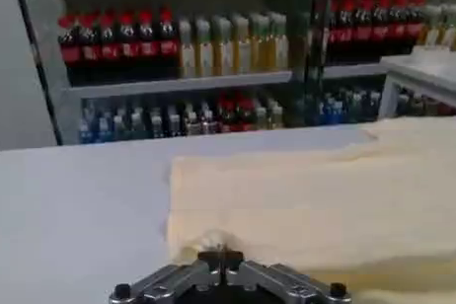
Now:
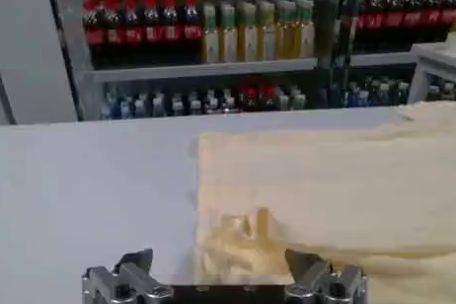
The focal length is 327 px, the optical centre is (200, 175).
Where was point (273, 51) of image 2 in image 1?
[249, 65]
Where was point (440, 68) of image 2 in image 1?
[408, 80]
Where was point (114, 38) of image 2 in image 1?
[91, 55]
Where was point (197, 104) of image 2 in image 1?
[176, 117]
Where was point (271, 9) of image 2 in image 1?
[246, 24]
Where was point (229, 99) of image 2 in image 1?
[207, 112]
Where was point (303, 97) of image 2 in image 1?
[280, 108]
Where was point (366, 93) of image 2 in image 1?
[340, 103]
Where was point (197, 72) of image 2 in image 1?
[175, 87]
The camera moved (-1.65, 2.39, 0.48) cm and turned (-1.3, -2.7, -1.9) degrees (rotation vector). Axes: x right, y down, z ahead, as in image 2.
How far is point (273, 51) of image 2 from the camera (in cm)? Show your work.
Same point in image 1: (249, 65)
Lens distortion: small
Corrected for the turn = (249, 65) rotated by (1.3, 2.7, 1.9) degrees = (269, 58)
Disparity in y = 58 − 51 = 7 px, too small to triangulate
Estimated depth ≈ 124.3 cm
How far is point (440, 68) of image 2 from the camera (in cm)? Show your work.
Same point in image 1: (408, 80)
Lens distortion: small
Corrected for the turn = (408, 80) rotated by (1.3, 2.7, 1.9) degrees = (435, 76)
Disparity in y = 76 − 68 = 8 px, too small to triangulate
Estimated depth ≈ 98.7 cm
